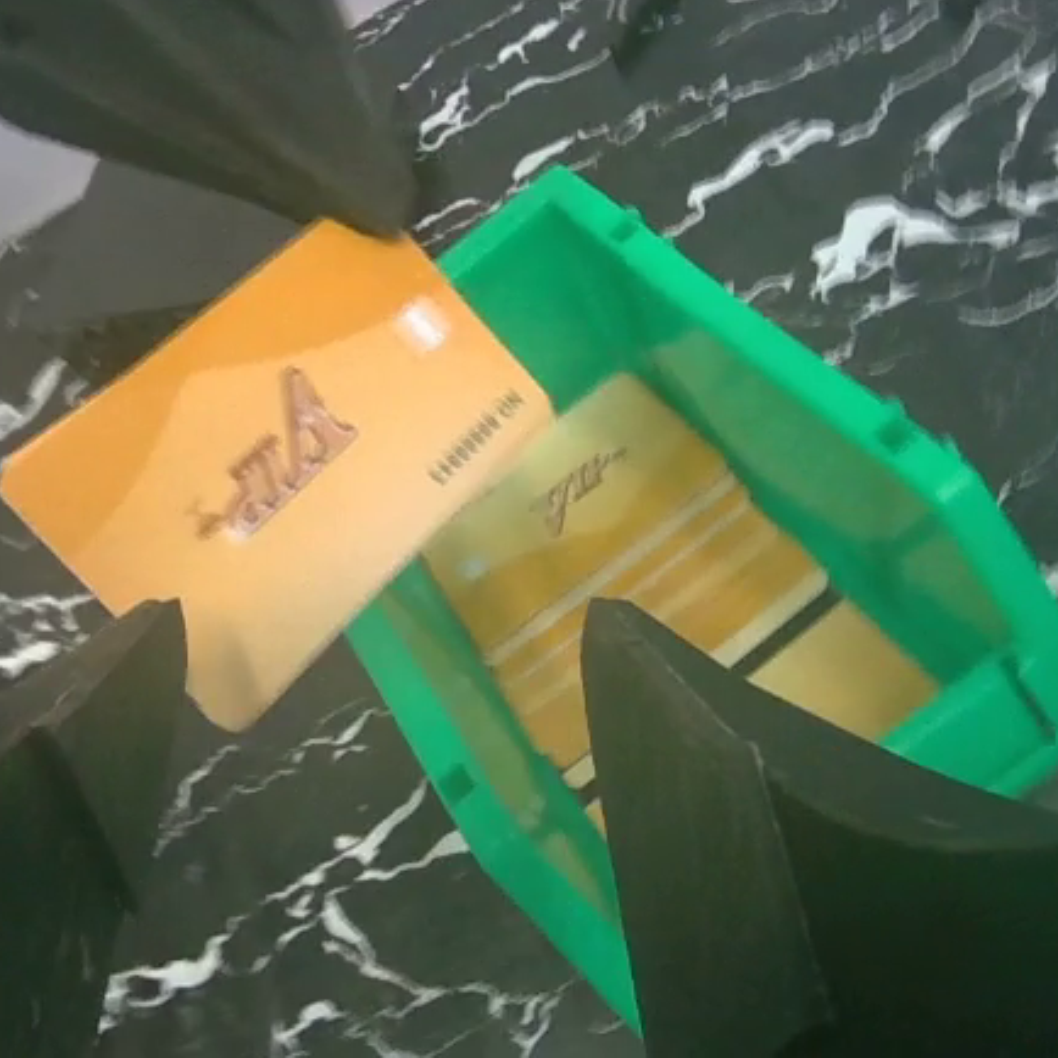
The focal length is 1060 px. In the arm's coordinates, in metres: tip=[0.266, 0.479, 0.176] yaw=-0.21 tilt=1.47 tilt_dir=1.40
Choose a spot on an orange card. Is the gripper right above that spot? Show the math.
Orange card: at (244, 483)
Going straight down, the gripper lands at: (493, 778)
Error right in the image ≈ -0.018 m
Error up in the image ≈ 0.027 m
Image right, in the arm's axes = (cos(yaw), sin(yaw)) = (cos(-0.21), sin(-0.21)) = (0.978, -0.208)
Image up, in the arm's axes = (-sin(yaw), cos(yaw)) = (0.208, 0.978)
Move = error right · image right + error up · image up = -0.018 · (0.978, -0.208) + 0.027 · (0.208, 0.978) = (-0.012, 0.030) m
New position = tip + move = (0.266, 0.479) + (-0.012, 0.030) = (0.254, 0.509) m
Length of the move = √((-0.012)² + 0.030²) = 0.032 m
Lined up (within 0.02 m)? 0.032 ≥ 0.02, so no
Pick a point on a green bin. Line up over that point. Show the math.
Green bin: at (583, 288)
Going straight down, the gripper lands at: (493, 778)
Error right in the image ≈ 0.030 m
Error up in the image ≈ 0.147 m
Image right, in the arm's axes = (cos(yaw), sin(yaw)) = (cos(-0.21), sin(-0.21)) = (0.978, -0.208)
Image up, in the arm's axes = (-sin(yaw), cos(yaw)) = (0.208, 0.978)
Move = error right · image right + error up · image up = 0.030 · (0.978, -0.208) + 0.147 · (0.208, 0.978) = (0.060, 0.138) m
New position = tip + move = (0.266, 0.479) + (0.060, 0.138) = (0.326, 0.617) m
Length of the move = √(0.060² + 0.138²) = 0.150 m
Already lined up (within 0.02 m)? 0.150 ≥ 0.02, so no
